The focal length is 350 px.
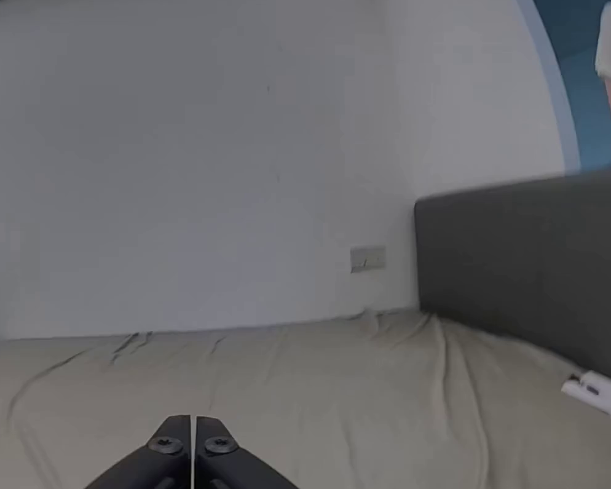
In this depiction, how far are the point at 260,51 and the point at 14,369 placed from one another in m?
1.647

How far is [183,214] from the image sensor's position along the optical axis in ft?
4.477

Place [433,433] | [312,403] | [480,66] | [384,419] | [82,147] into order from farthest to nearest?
[82,147] > [480,66] > [312,403] > [384,419] > [433,433]

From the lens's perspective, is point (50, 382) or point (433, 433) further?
point (50, 382)

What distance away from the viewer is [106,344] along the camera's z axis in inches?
46.31

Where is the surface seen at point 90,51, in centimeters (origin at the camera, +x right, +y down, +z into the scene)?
(-90.6, -91.7, 123.2)

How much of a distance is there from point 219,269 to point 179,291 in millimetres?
190

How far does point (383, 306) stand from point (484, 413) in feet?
3.166

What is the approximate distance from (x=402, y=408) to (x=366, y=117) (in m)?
1.269

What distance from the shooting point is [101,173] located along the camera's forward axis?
1265 mm

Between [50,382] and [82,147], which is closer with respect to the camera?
[50,382]

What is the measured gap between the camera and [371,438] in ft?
2.015

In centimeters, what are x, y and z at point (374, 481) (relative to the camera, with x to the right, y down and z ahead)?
(13.7, 37.0, 48.2)

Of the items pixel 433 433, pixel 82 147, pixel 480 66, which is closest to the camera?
pixel 433 433

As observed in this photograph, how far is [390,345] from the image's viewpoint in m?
1.145

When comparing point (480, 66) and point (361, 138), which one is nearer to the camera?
point (480, 66)

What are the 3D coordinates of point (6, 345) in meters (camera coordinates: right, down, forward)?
(-1.226, 0.433, 1.041)

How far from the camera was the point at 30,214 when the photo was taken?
117.4cm

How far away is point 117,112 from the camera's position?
127.8 centimetres

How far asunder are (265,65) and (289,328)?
3.769 ft

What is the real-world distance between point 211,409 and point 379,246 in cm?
109.4

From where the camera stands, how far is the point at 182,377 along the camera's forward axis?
901mm

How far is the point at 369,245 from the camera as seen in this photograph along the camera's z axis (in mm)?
1590
